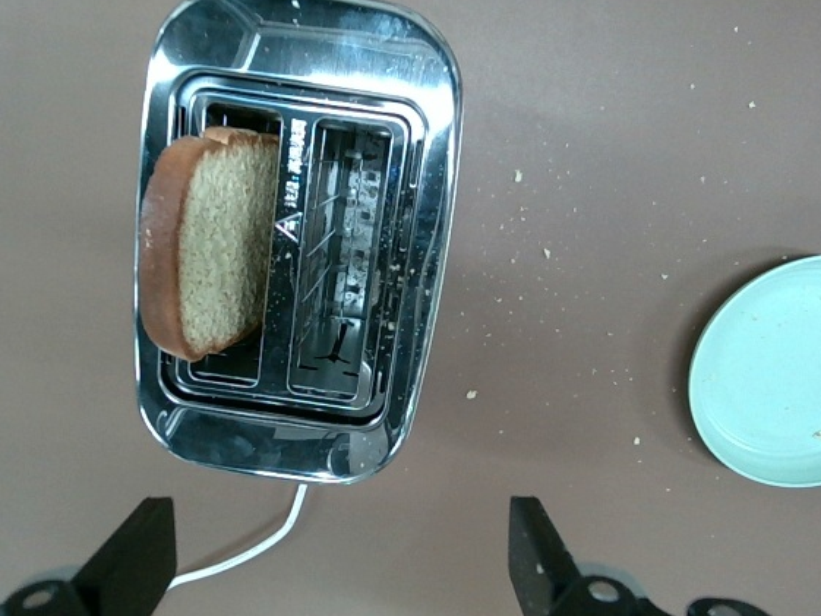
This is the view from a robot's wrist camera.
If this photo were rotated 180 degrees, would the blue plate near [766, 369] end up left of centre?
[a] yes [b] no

a

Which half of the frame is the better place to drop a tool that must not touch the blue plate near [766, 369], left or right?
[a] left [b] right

a

